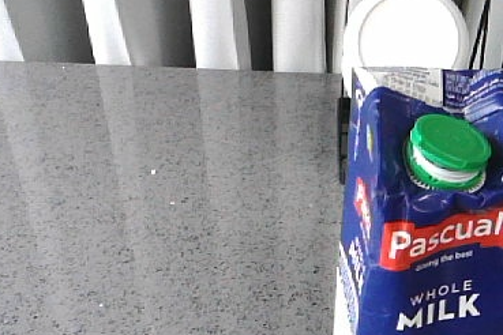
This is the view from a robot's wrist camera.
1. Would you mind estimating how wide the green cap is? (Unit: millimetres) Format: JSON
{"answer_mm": 30}
